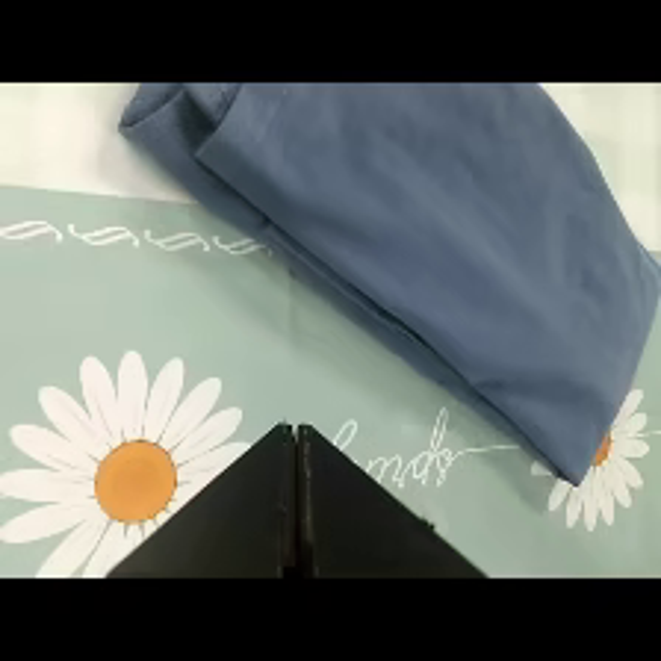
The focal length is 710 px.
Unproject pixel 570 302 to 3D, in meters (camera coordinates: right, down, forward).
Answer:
(0.163, -0.025, 0.438)

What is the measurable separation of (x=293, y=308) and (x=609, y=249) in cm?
22.5

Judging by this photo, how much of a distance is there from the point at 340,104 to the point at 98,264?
149 mm

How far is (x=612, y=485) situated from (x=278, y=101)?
0.35 m

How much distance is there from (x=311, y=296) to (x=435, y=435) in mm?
114

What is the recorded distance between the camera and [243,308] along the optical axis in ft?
1.17

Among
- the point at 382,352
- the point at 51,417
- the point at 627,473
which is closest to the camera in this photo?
the point at 51,417

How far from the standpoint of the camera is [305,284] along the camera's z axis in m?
0.38

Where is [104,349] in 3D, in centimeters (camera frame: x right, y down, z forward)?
(-9.2, 0.3, 32.0)

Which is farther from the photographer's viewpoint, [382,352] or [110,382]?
[382,352]

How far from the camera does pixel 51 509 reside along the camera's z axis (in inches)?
12.06

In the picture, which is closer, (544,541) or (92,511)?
(92,511)

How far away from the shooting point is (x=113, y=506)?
0.32 metres

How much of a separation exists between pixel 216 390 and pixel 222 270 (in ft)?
0.20

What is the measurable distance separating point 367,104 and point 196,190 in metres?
0.10

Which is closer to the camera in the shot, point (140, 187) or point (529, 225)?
point (140, 187)

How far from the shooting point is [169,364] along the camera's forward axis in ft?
1.10

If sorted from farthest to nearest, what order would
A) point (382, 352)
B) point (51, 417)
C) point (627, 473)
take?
point (627, 473), point (382, 352), point (51, 417)

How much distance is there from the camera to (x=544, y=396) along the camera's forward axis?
0.42 metres

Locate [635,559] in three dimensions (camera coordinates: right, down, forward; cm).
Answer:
(23.3, 15.5, 50.5)

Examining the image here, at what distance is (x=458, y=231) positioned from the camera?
15.54 inches

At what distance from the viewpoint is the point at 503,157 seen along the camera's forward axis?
0.42m

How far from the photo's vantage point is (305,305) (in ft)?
1.23
